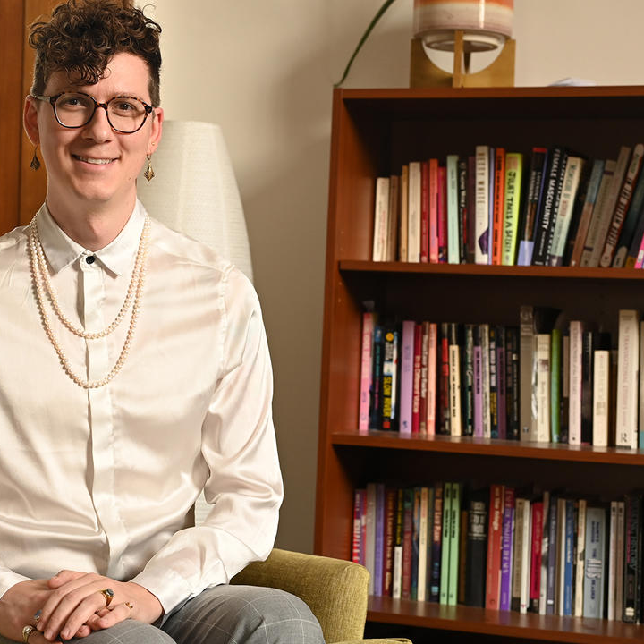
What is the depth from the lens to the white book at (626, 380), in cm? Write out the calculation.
Edges: (629, 310), (626, 449)
Actual size parallel to the image plane ≈ 28.5 cm
Apparent size = sqrt((629 - 626)^2 + (449 - 310)^2) = 139 px
Focal length ≈ 1070 px
Distance from the camera = focal length * actual size / apparent size = 1070 * 28.5 / 139 = 219.4 cm
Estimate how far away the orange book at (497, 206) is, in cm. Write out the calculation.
Edges: (500, 148), (496, 264)
Actual size parallel to the image plane ≈ 24.5 cm
Apparent size = sqrt((500 - 496)^2 + (264 - 148)^2) = 116 px
Distance from the camera = focal length * actual size / apparent size = 1070 * 24.5 / 116 = 226.0 cm
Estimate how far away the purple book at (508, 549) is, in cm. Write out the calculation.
Edges: (509, 488), (504, 609)
Actual size parallel to the image plane ≈ 25.7 cm
Apparent size = sqrt((509 - 504)^2 + (609 - 488)^2) = 121 px
Distance from the camera = focal length * actual size / apparent size = 1070 * 25.7 / 121 = 227.3 cm
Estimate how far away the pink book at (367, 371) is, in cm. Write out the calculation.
Edges: (369, 311), (364, 432)
Actual size parallel to the image plane ≈ 26.3 cm
Apparent size = sqrt((369 - 364)^2 + (432 - 311)^2) = 121 px
Distance from the camera = focal length * actual size / apparent size = 1070 * 26.3 / 121 = 232.6 cm
